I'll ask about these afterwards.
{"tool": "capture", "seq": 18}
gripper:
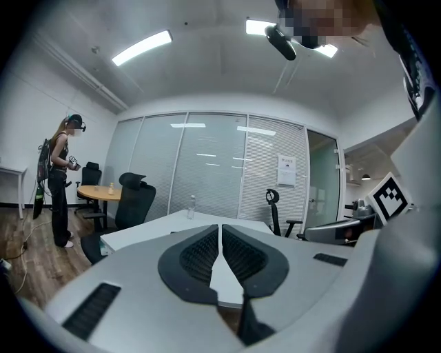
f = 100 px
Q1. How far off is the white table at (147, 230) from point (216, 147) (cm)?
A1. 138

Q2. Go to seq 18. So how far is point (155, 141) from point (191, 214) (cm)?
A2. 159

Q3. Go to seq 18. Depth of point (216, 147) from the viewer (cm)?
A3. 159

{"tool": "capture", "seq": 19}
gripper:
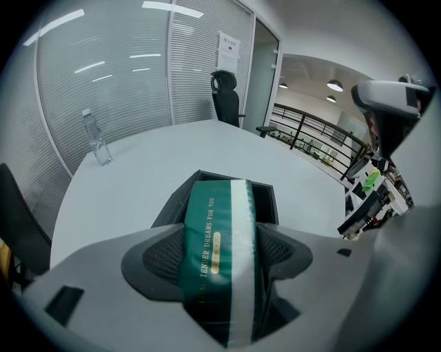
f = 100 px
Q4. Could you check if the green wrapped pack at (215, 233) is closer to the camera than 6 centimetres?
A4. no

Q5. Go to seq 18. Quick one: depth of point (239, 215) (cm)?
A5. 143

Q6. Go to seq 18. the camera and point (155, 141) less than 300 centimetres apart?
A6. yes

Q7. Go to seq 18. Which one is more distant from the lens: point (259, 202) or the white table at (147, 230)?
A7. point (259, 202)

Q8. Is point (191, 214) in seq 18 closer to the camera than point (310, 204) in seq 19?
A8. no

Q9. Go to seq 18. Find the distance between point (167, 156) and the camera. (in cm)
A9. 165

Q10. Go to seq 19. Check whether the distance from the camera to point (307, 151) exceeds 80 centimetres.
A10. yes

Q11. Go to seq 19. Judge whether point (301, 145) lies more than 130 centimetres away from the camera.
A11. yes

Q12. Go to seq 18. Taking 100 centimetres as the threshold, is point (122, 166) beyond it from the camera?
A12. yes

